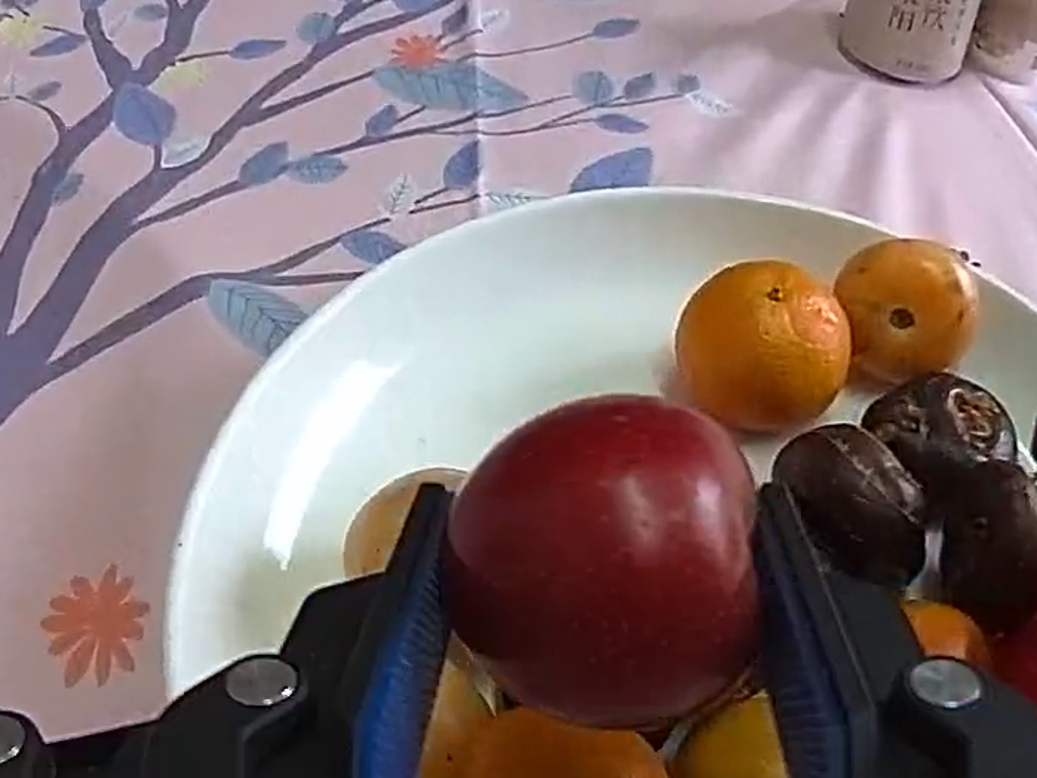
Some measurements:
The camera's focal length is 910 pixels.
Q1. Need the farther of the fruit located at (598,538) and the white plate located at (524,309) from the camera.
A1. white plate

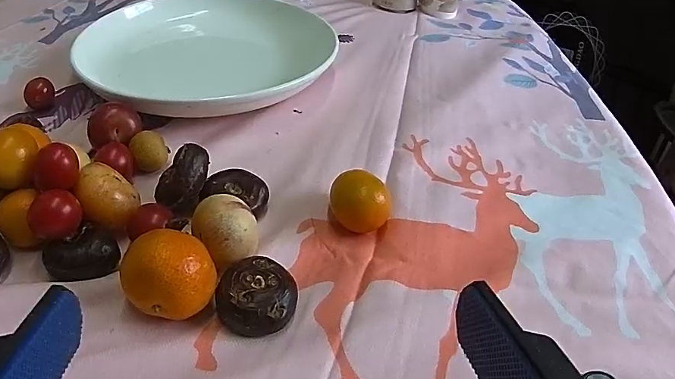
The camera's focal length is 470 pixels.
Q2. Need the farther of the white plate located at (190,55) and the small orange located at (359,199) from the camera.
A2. white plate

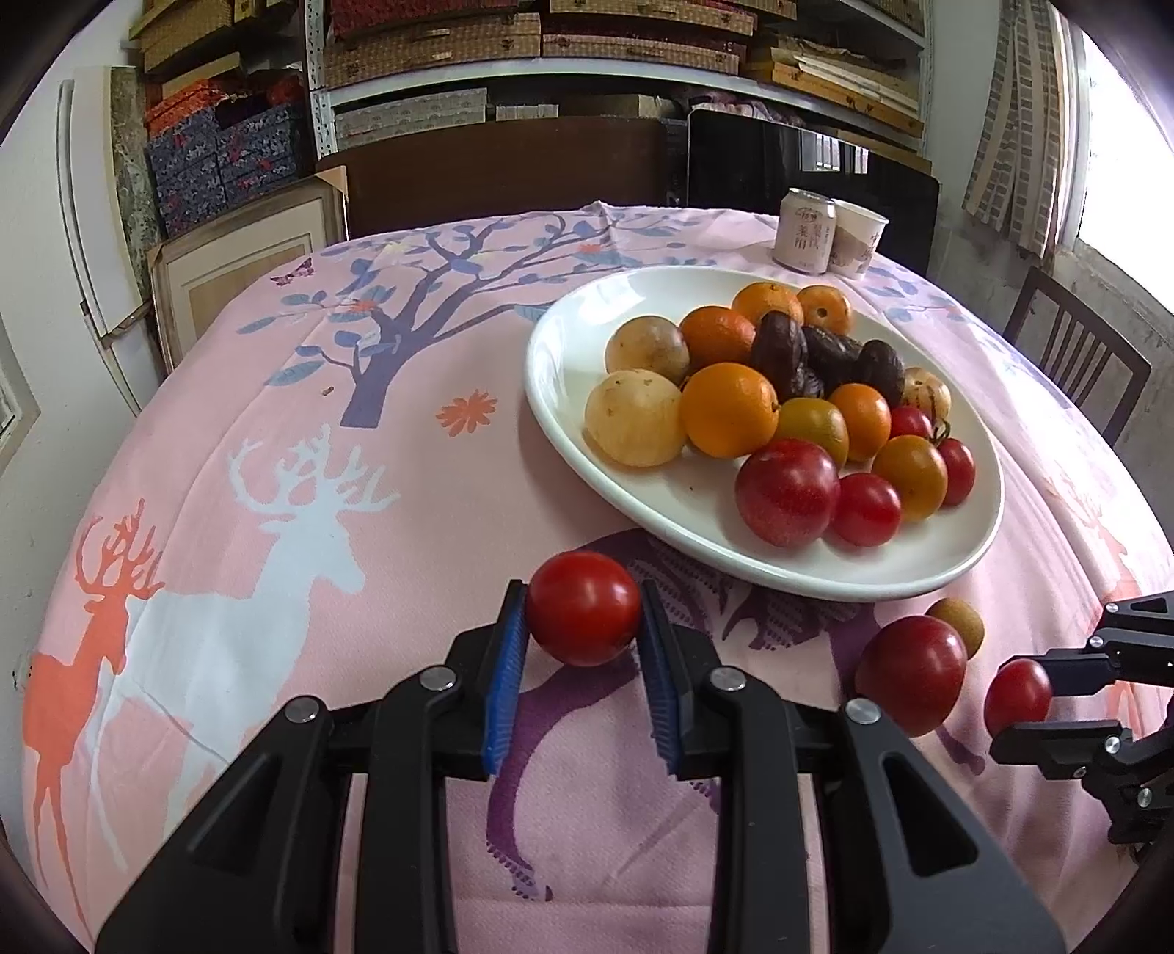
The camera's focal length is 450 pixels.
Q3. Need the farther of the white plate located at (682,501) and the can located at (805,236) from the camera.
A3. can

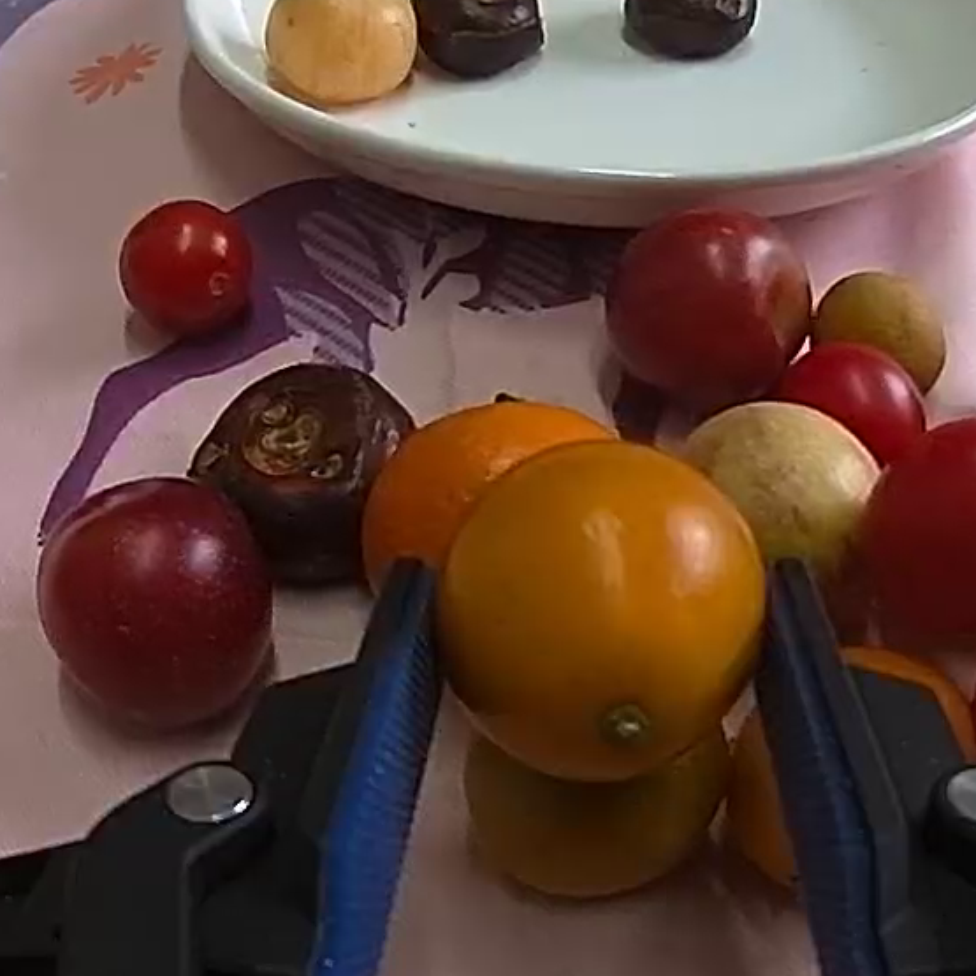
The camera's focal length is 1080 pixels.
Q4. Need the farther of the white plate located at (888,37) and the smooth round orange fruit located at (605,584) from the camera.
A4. white plate

